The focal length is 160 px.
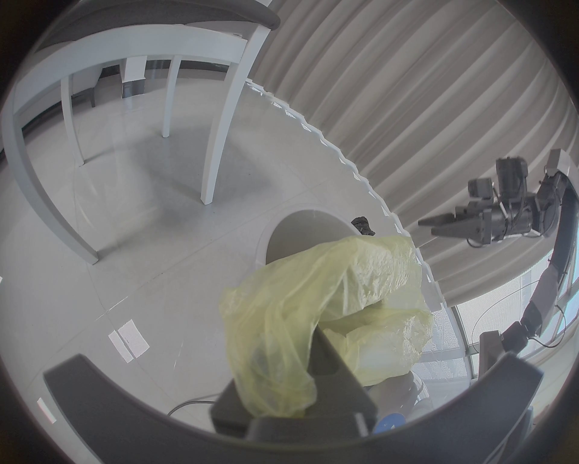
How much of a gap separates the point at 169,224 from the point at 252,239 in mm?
230

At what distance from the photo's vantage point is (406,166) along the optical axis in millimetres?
918

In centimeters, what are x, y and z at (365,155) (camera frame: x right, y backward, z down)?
(61.2, -111.2, -62.7)

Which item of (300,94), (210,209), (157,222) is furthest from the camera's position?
(300,94)

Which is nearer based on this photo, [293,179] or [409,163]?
[293,179]

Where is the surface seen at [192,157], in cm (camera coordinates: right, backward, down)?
(-34.9, -47.7, -27.1)

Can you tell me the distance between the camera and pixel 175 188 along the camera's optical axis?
393 mm

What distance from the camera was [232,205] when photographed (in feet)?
1.545

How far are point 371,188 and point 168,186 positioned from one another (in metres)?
1.330

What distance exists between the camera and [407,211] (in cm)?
109.4

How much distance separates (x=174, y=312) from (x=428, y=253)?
166.3 centimetres

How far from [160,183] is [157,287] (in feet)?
0.992

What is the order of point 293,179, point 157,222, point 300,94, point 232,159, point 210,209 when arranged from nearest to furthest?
point 157,222
point 210,209
point 232,159
point 293,179
point 300,94

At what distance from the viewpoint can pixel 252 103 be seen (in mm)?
987

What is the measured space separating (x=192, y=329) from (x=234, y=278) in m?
0.152

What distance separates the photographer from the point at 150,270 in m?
0.274

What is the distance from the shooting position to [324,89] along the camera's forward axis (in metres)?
0.995

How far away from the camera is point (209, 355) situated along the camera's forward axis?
0.255m

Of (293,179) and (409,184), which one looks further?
(409,184)

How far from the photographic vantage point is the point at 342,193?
0.879 meters

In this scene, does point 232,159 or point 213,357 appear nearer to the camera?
point 213,357

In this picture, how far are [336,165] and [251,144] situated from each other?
658 millimetres

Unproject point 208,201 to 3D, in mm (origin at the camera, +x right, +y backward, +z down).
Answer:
(-236, -419, -91)
